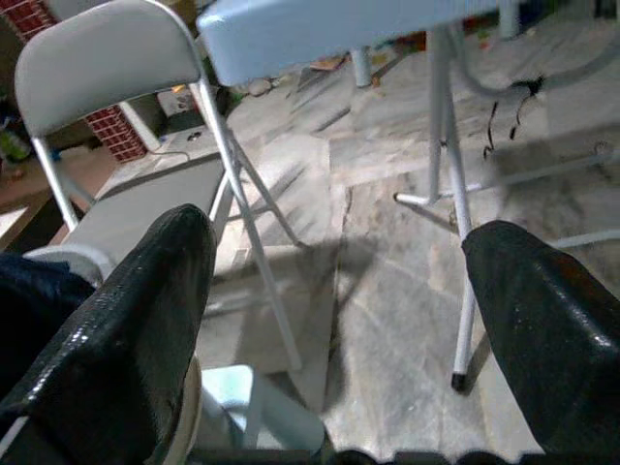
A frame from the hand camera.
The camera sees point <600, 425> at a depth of 0.06 m.
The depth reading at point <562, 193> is 1.01 m.
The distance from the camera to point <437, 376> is 0.79 m.
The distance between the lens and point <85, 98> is 0.86 m.
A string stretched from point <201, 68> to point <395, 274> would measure 0.65 m.
